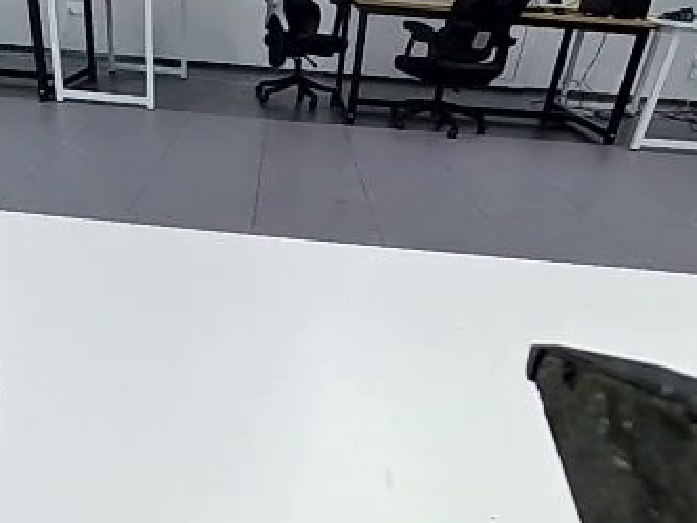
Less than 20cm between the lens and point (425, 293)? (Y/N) N
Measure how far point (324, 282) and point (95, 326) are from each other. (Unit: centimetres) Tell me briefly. About 13.3cm apart.
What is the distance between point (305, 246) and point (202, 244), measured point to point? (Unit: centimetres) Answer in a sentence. I'd say 6.7cm.
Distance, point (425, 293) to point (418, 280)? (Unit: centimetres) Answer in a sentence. I'd say 1.5cm.
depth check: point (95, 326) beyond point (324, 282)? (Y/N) N
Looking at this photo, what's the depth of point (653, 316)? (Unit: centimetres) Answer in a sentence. It's roughly 40.2cm from the lens.
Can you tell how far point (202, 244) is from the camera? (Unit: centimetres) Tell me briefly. About 40.4cm.
